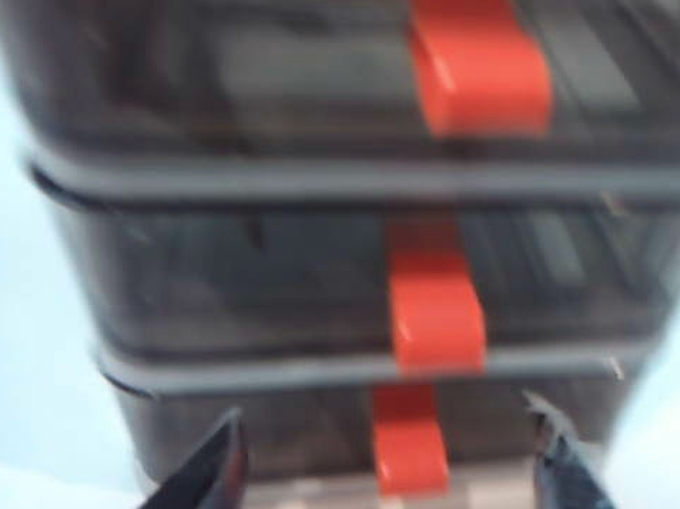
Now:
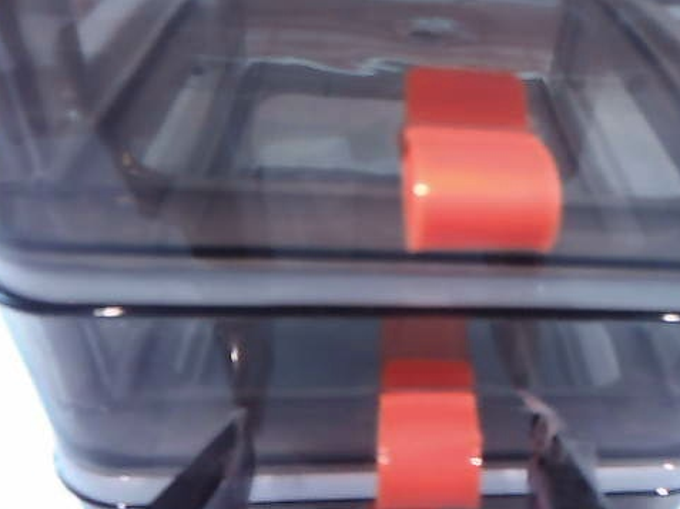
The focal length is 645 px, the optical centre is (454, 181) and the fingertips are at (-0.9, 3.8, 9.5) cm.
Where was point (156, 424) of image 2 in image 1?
[185, 317]
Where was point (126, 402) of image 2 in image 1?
[157, 298]
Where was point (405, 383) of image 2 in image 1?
[410, 269]
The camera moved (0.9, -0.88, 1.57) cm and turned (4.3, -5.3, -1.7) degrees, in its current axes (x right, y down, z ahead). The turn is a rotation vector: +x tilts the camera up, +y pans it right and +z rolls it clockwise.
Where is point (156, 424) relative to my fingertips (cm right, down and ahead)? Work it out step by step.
Match in image 1: (185, 317)
Lens distortion: small
With the camera's turn undone = (185, 317) rotated by (-4.3, 5.3, 1.7) degrees = (244, 356)
Disparity in x = 244 - 156 = 88 px
Pixels from centre = 244 - 454 = -210 px
Depth = (focal length * move right - pixels from centre * move ahead) / disparity = (645 * 0.9 - (-210) * 1.57) / 88 = (580.5 - (-329.7)) / 88 = 910.2 / 88 = 10.3 cm
Right of the camera = (x - centre x) * depth / focal length = (156 - 454) * 10.3 / 645 = -4.8 cm
Down from the camera = (y - centre y) * depth / focal length = (424 - 181) * 10.3 / 645 = 3.9 cm
Offset = (right, down, depth) - fingertips = (-4.8, 3.9, 10.3) - (-0.9, 3.8, 9.5) = (-3.9, 0.1, 0.8) cm
Would the fingertips close on that exact spot? maybe
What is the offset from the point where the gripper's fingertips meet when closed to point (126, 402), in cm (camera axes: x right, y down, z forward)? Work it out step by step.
Match in image 1: (157, 298)
Lens distortion: small
With the camera's turn undone = (157, 298) rotated by (-4.3, 5.3, 1.7) degrees = (219, 336)
Disparity in x = 219 - 126 = 93 px
Pixels from centre = 219 - 454 = -235 px
Depth = (focal length * move right - pixels from centre * move ahead) / disparity = (645 * 0.9 - (-235) * 1.57) / 93 = (580.5 - (-368.95)) / 93 = 949.45 / 93 = 10.2 cm
Right of the camera = (x - centre x) * depth / focal length = (126 - 454) * 10.2 / 645 = -5.2 cm
Down from the camera = (y - centre y) * depth / focal length = (402 - 181) * 10.2 / 645 = 3.5 cm
Offset = (right, down, depth) - fingertips = (-5.2, 3.5, 10.2) - (-0.9, 3.8, 9.5) = (-4.3, -0.3, 0.7) cm
Would the fingertips close on that exact spot? maybe
